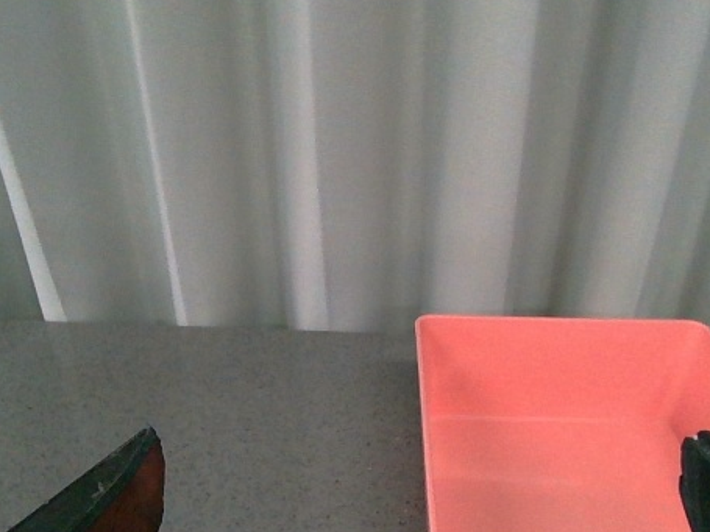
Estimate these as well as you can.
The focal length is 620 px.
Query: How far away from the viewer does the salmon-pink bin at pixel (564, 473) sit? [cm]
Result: about 49.5cm
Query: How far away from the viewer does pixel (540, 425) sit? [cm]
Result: about 55.1cm
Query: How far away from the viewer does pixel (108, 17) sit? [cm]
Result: about 58.8cm
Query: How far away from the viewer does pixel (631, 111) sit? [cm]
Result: about 58.4cm
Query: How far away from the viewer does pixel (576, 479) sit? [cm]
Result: about 48.8cm
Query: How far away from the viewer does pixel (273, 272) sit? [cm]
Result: about 71.9cm
